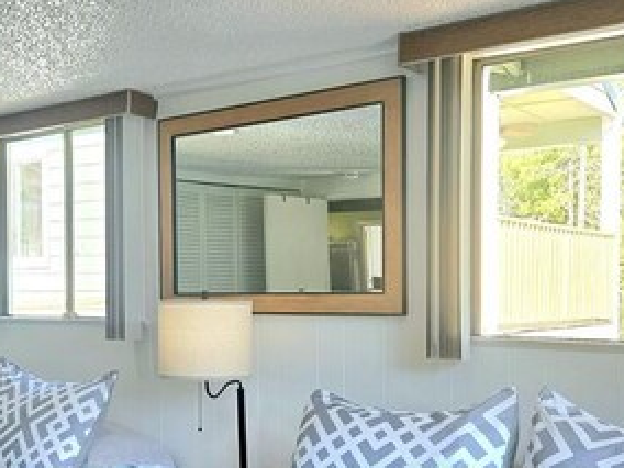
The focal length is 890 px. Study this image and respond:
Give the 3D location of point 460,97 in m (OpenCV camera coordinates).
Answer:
(0.47, -0.44, 3.06)

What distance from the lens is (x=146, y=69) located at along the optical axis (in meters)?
3.48

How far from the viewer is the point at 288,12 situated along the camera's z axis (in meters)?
2.83

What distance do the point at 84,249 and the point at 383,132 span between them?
1683mm

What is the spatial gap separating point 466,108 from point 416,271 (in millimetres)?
573

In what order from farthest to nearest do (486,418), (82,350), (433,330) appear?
(82,350) > (433,330) > (486,418)

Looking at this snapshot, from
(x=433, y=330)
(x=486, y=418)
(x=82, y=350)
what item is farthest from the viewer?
(x=82, y=350)

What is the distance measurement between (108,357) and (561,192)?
2.10 m

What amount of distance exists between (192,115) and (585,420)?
6.91 feet

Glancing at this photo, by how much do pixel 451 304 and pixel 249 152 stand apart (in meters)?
1.12

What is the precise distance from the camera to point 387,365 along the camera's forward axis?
3212mm

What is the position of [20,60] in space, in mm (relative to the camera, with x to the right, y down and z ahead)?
(-1084, -648, 3250)

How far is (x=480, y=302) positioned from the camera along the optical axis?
120 inches

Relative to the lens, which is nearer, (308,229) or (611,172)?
(611,172)

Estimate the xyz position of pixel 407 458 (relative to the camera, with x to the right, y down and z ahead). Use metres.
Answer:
(0.27, 0.63, 2.52)

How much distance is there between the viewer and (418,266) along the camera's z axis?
319cm

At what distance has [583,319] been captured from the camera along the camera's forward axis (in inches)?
116

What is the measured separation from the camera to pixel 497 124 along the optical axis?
3.16 m

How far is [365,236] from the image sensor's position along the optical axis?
330 centimetres

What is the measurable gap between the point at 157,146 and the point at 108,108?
0.87ft

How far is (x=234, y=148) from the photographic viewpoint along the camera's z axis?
3.70 m

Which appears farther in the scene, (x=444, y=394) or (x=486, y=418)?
(x=444, y=394)

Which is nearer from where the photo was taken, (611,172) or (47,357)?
(611,172)
